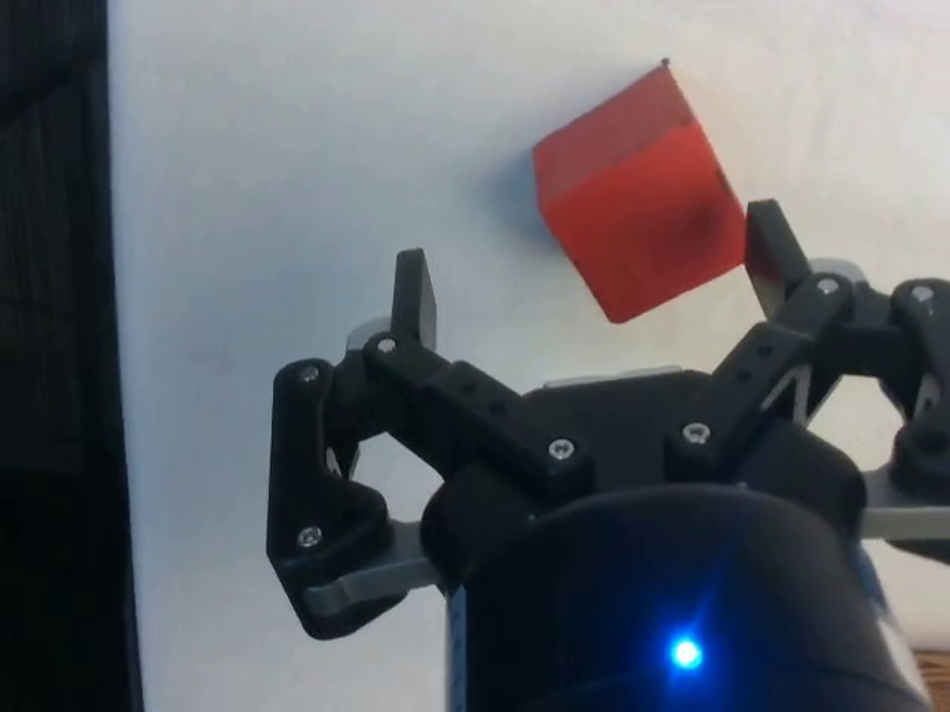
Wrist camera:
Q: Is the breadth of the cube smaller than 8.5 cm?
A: yes
